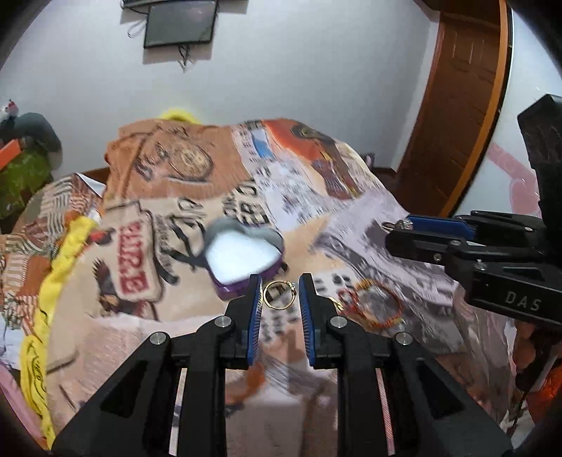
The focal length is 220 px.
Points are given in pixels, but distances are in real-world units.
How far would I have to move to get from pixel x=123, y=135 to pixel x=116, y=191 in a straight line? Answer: around 17.1 cm
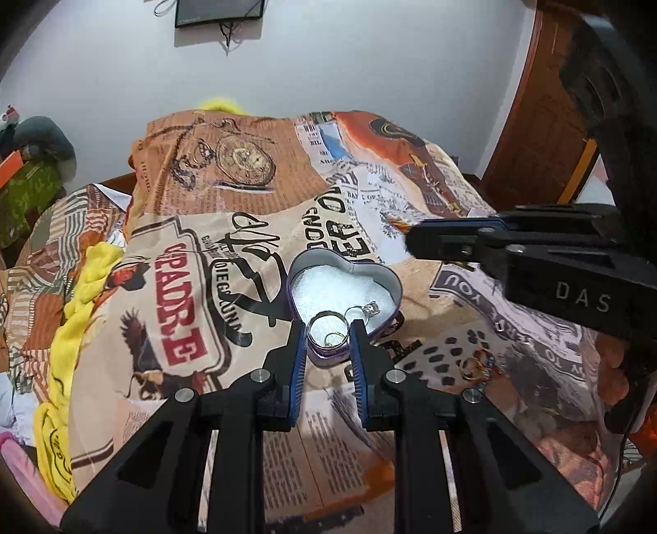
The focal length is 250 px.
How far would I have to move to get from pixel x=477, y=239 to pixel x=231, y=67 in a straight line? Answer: around 129.8 cm
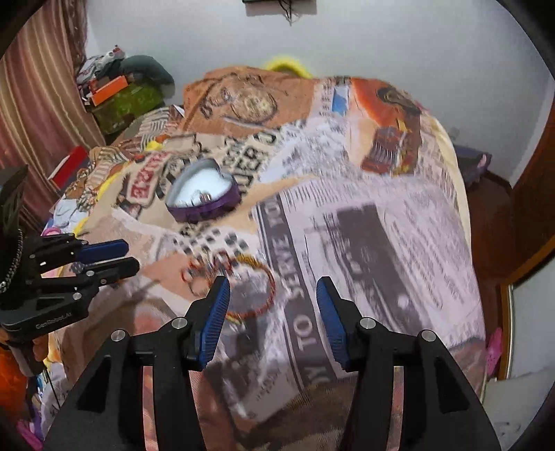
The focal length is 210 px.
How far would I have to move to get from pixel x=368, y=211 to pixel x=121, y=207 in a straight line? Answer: around 37.8 cm
